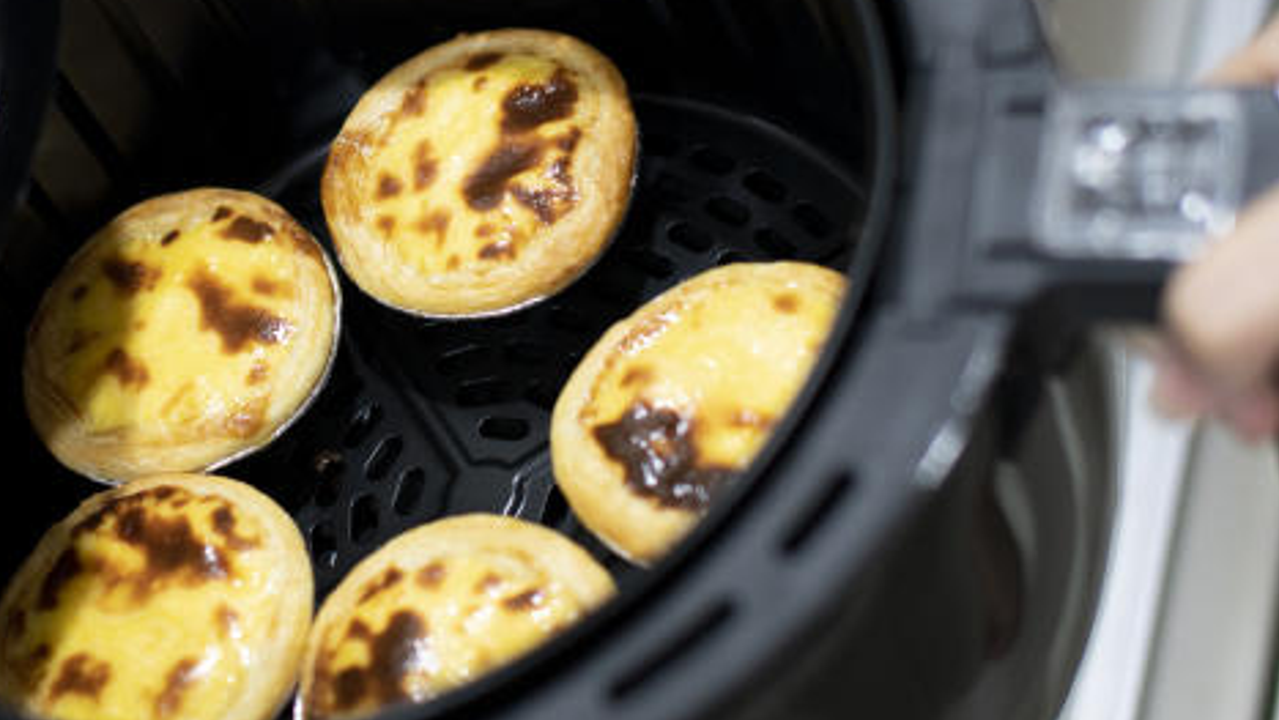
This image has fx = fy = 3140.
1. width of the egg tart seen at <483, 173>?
2.8 inches
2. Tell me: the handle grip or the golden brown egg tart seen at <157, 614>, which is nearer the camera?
the handle grip
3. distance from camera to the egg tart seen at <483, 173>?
26.0 inches
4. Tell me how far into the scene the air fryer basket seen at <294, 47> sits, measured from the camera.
27.9 inches
